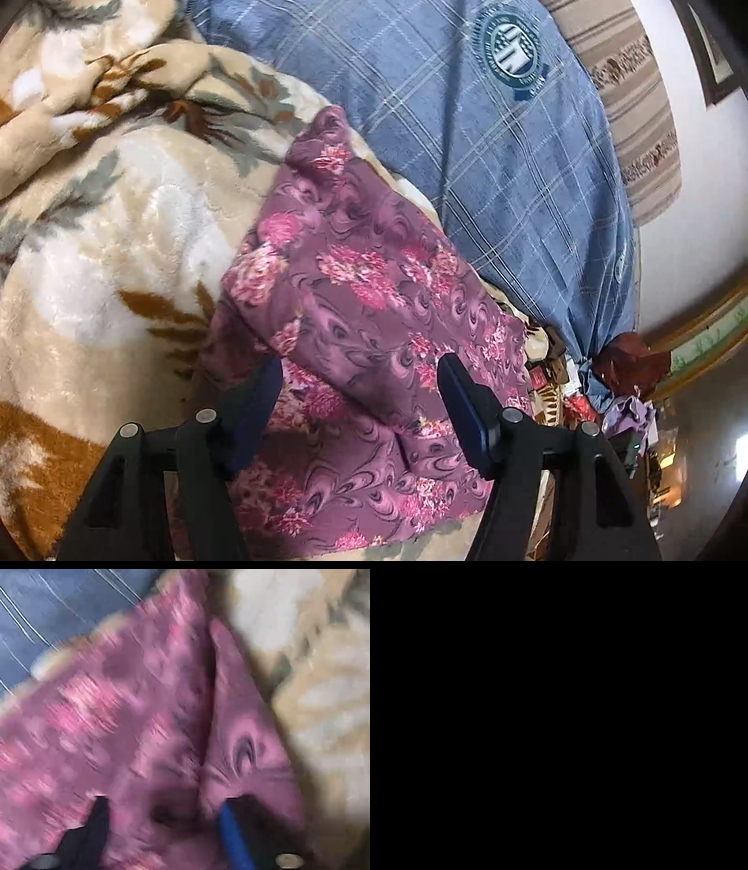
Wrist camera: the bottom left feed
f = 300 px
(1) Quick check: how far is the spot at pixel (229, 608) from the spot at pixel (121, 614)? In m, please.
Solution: Approx. 0.168 meters.
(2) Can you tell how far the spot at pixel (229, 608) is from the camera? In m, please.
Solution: Approx. 0.232 meters.
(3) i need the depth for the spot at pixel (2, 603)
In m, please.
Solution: Approx. 0.359 meters.
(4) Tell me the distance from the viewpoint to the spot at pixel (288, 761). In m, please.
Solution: Approx. 0.124 meters.
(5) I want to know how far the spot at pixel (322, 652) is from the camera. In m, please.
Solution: Approx. 0.136 meters.
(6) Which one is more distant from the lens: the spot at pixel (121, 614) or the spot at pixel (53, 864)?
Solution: The spot at pixel (121, 614).
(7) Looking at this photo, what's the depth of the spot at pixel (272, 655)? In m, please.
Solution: Approx. 0.179 meters.
